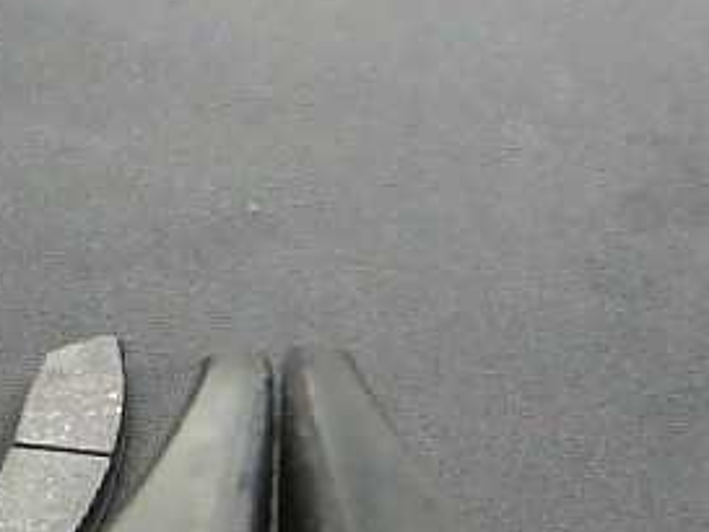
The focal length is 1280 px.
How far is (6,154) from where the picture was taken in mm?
528

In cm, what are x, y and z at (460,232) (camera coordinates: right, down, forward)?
(4.1, -1.3, 50.1)

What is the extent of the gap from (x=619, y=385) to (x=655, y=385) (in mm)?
12

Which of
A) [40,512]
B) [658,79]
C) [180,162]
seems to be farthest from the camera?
[658,79]

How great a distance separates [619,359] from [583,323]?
0.020 metres

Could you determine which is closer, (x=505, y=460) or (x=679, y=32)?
(x=505, y=460)

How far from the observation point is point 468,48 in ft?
1.965

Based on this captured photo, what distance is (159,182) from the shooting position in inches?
20.39

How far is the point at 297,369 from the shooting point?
0.398ft

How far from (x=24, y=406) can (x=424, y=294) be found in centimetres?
14.9

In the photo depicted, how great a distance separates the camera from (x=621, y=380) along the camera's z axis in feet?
1.467

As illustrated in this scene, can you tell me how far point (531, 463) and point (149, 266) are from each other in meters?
0.158

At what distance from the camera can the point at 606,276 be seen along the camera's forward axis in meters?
0.485

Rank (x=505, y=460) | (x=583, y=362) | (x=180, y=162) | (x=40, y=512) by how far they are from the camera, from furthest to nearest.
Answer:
(x=180, y=162) → (x=583, y=362) → (x=505, y=460) → (x=40, y=512)

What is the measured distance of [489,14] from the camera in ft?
2.037

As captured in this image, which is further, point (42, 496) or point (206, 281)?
point (206, 281)

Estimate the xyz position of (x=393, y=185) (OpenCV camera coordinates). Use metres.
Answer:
(0.016, -0.033, 0.521)

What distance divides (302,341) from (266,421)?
0.351 metres

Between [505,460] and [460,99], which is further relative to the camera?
[460,99]

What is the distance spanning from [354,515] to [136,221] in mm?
420

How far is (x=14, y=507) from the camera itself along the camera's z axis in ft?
1.262

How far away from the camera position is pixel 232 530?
8.8 cm

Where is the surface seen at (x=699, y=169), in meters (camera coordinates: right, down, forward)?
(0.141, -0.040, 0.534)
